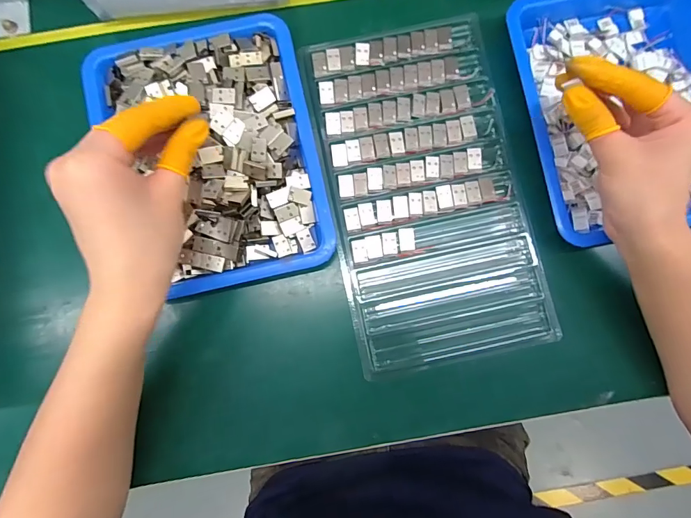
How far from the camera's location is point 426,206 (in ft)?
1.07

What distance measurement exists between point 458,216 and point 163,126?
22.9 cm

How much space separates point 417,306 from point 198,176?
0.668ft

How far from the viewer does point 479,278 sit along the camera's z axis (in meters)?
0.33

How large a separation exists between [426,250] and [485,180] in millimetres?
78

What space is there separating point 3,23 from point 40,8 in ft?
0.11

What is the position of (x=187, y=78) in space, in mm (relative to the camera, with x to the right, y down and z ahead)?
(-125, -143, 318)

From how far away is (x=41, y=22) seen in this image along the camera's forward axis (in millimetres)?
372

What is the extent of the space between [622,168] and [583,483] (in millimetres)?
1079

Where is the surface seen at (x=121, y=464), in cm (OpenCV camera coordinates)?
(-16.0, 14.7, 28.4)

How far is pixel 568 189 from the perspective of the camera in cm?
32.1

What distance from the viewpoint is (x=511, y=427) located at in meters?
0.48

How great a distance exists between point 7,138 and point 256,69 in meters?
0.24

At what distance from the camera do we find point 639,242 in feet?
0.84

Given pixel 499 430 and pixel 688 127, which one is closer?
pixel 688 127

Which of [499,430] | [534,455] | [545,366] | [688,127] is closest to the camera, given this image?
[688,127]

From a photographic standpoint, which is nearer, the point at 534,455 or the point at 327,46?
the point at 327,46

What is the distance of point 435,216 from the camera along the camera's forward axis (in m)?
0.33

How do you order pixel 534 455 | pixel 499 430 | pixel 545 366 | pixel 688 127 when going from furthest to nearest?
pixel 534 455 → pixel 499 430 → pixel 545 366 → pixel 688 127

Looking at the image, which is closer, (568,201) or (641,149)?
(641,149)

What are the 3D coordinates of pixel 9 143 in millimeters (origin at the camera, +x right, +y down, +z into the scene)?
(-300, -103, 363)

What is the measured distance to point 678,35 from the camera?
1.115 feet

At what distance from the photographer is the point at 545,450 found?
3.406 feet
